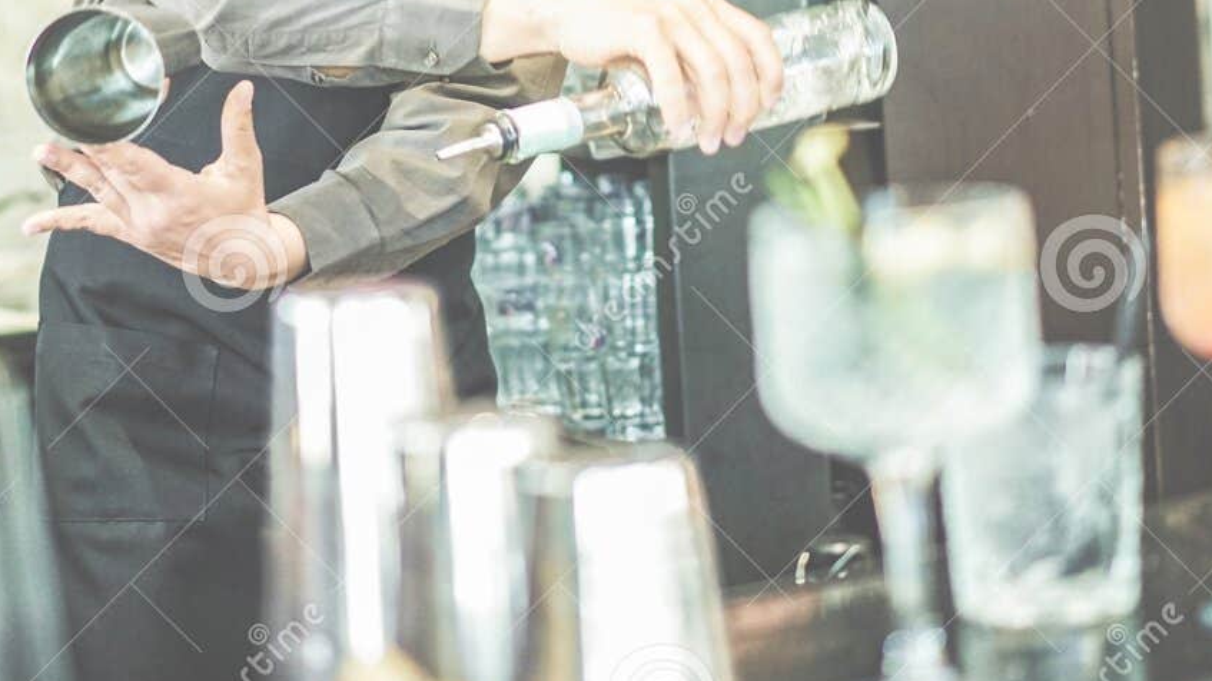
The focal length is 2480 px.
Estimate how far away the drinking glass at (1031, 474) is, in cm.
116.9
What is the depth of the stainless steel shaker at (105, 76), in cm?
135.0
